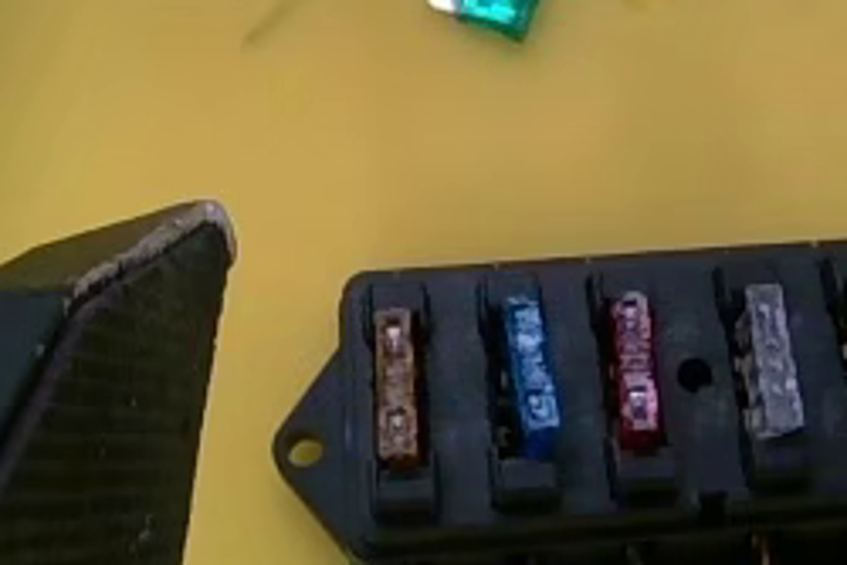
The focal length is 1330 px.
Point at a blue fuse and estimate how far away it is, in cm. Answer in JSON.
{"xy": [520, 312], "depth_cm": 17.0}
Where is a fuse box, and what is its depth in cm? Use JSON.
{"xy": [791, 421], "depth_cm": 16.4}
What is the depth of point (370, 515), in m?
0.162
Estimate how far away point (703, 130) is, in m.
0.219
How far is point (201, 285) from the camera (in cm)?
9.9
